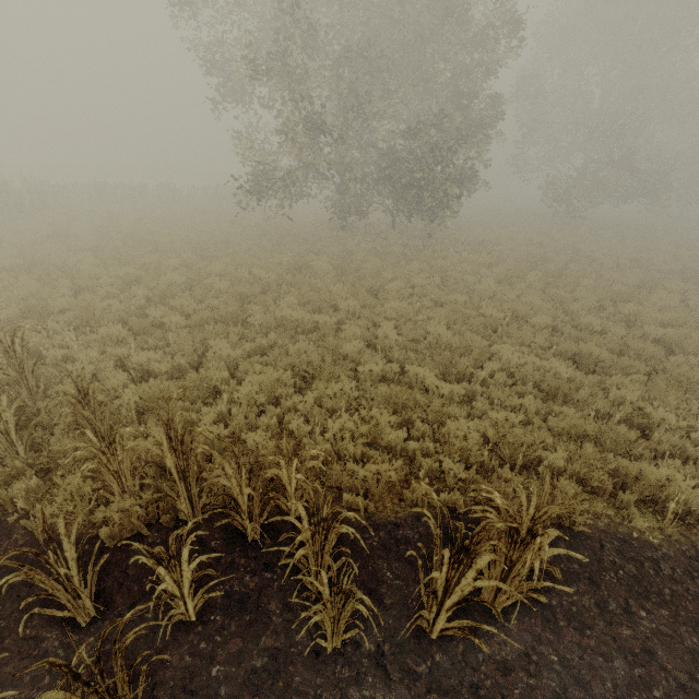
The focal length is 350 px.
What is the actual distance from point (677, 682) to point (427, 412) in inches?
151

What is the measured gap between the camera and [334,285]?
12203 mm

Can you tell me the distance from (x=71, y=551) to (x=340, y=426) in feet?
10.7

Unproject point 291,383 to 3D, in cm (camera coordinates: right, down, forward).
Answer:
(-112, 66, 670)

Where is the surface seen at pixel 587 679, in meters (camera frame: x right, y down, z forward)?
(2.23, 3.10, 3.28)

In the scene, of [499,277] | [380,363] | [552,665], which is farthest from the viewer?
[499,277]

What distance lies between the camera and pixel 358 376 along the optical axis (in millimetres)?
7211

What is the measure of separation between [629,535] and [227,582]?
5066mm

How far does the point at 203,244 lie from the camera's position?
50.1 feet

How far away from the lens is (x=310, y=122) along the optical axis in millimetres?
13297

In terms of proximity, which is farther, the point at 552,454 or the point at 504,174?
the point at 504,174

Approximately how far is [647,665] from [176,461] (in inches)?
204

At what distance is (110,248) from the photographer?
13.6m

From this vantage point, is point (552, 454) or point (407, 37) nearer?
point (552, 454)

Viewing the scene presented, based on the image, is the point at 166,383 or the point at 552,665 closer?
the point at 552,665

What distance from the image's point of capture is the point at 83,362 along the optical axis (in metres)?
6.42

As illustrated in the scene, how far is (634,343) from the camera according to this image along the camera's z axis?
9109 mm

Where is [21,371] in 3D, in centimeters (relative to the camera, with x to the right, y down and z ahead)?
(-532, 36, 567)

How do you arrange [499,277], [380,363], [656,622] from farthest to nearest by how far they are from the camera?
[499,277] → [380,363] → [656,622]

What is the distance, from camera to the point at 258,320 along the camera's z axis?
8.78m

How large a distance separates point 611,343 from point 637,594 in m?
6.90

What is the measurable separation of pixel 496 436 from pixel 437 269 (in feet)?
30.1
